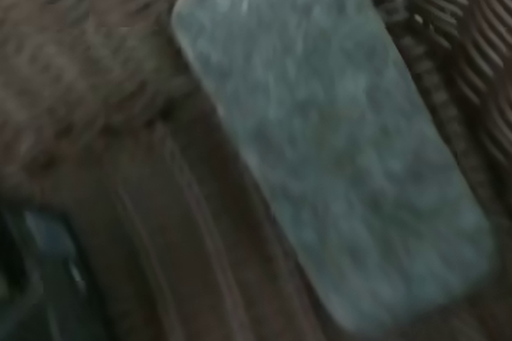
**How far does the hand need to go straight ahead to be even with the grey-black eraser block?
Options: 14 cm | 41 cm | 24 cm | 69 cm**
14 cm

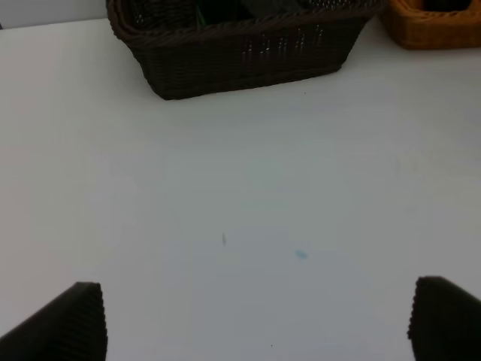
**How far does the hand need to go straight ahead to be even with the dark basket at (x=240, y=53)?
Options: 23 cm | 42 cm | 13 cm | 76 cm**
42 cm

